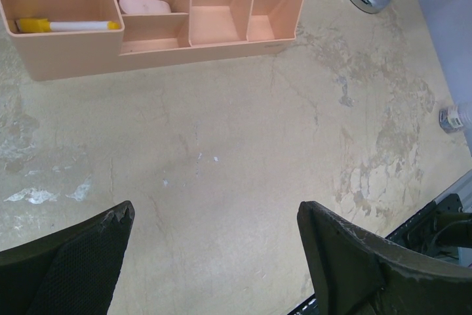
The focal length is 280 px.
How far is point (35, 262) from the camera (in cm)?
7.5
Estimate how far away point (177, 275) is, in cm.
32.0
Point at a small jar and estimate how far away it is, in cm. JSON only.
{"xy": [460, 117], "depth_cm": 58.3}
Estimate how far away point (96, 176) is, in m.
0.296
